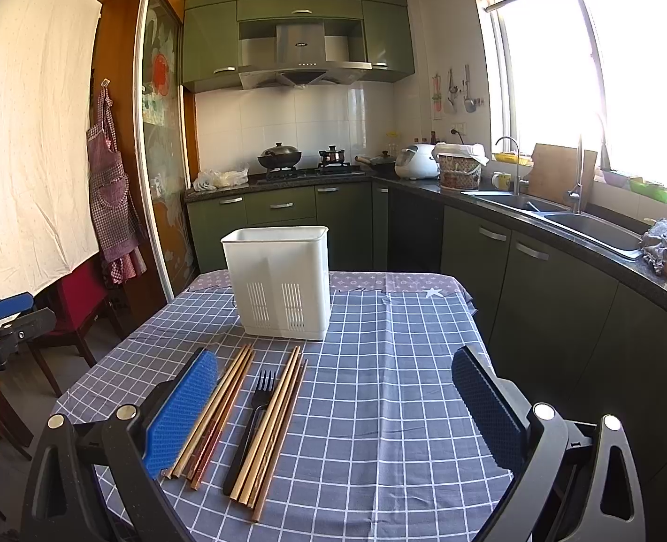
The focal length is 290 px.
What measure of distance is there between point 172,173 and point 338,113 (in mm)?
1428

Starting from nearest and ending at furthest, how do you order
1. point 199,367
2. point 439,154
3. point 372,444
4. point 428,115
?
point 199,367 → point 372,444 → point 439,154 → point 428,115

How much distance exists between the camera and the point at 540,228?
639mm

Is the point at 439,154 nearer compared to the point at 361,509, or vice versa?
the point at 361,509

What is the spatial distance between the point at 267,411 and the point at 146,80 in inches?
64.69

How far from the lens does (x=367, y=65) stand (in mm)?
1642

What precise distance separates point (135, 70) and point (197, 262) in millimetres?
1404

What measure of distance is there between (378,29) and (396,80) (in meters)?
0.527

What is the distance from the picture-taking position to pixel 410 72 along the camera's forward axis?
1804mm

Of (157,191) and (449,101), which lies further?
(449,101)

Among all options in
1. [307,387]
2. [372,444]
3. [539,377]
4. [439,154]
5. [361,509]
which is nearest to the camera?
[361,509]

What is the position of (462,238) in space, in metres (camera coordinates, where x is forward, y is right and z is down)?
(1.041, 0.499, -0.128)

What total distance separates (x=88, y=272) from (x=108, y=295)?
0.832 feet

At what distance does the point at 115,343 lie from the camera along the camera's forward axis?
57.51 inches

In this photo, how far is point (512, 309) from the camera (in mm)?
797

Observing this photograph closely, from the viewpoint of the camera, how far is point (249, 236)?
425 millimetres

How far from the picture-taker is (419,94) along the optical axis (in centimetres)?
189.2

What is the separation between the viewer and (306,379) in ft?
1.133

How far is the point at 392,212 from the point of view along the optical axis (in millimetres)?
1672

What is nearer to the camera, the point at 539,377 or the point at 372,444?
the point at 372,444

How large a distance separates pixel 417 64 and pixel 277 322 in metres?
2.297

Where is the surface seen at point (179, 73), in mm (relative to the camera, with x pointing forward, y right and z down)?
(1463, -1074, -1385)

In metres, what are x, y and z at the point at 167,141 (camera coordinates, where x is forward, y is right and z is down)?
(1.426, -1.011, -0.792)
